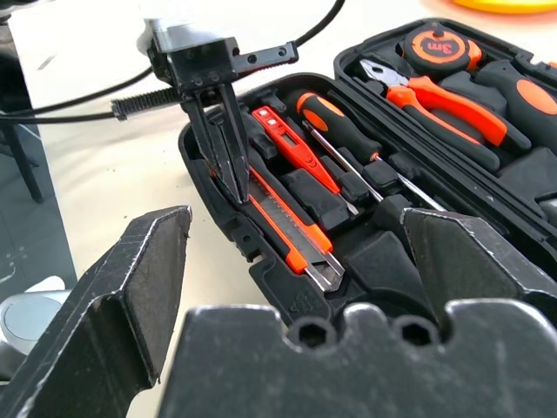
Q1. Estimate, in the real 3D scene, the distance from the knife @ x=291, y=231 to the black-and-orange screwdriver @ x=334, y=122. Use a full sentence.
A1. The 3D distance between the knife @ x=291, y=231 and the black-and-orange screwdriver @ x=334, y=122 comes to 4 inches.

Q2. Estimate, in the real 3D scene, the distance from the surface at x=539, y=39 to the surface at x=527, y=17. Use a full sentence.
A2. The 3D distance between the surface at x=539, y=39 and the surface at x=527, y=17 comes to 2 inches.

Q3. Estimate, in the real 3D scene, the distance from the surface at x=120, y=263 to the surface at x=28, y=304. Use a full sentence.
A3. The 3D distance between the surface at x=120, y=263 and the surface at x=28, y=304 comes to 14 inches.

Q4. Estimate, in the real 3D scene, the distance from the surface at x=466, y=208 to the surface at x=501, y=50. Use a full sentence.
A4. The 3D distance between the surface at x=466, y=208 and the surface at x=501, y=50 comes to 7 inches.

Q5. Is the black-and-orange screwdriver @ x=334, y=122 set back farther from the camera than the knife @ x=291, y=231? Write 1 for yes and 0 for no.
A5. 1

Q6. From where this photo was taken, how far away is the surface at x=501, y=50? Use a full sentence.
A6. The distance from the camera to the surface at x=501, y=50 is 12 inches.

